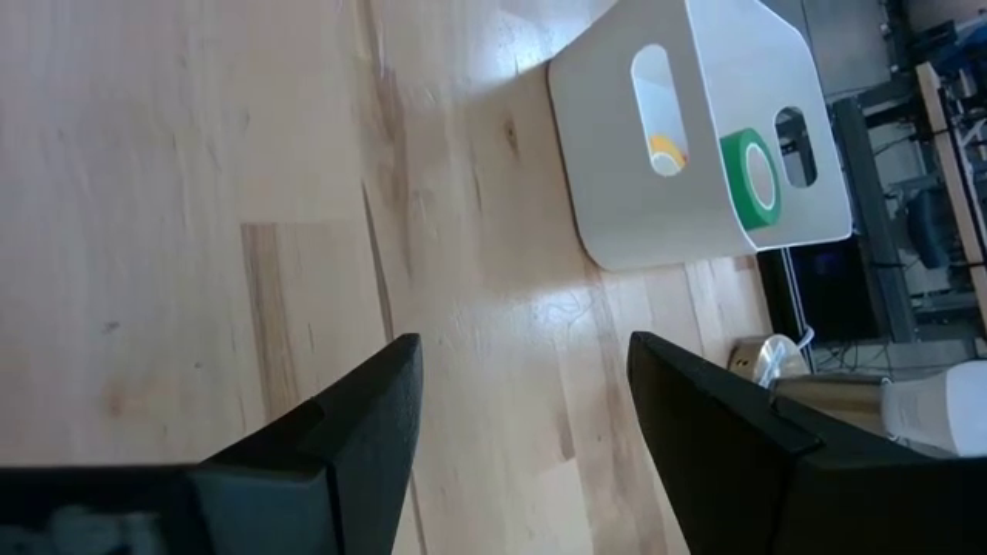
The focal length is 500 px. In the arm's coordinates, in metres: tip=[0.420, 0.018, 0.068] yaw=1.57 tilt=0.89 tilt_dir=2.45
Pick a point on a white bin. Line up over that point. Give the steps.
White bin: pixel (683, 71)
Spot straight below the gripper: (370, 384)
Offset right in the picture ~ 0.094 m
Offset up in the picture ~ 0.127 m
Picture right, in the arm's axes = (cos(yaw), sin(yaw)) = (cos(1.57), sin(1.57)) = (0.001, 1.000)
Picture up, in the arm's axes = (-sin(yaw), cos(yaw)) = (-1.000, 0.001)
Move = offset right * picture right + offset up * picture up = 0.094 * (0.001, 1.000) + 0.127 * (-1.000, 0.001) = (-0.127, 0.094) m
Target = tip + move = (0.420, 0.018) + (-0.127, 0.094) = (0.293, 0.112) m
Distance to move = sqrt((-0.127)**2 + 0.094**2) = 0.158 m
Lined up before the move (within 0.02 m)? 0.158 >= 0.02, so no
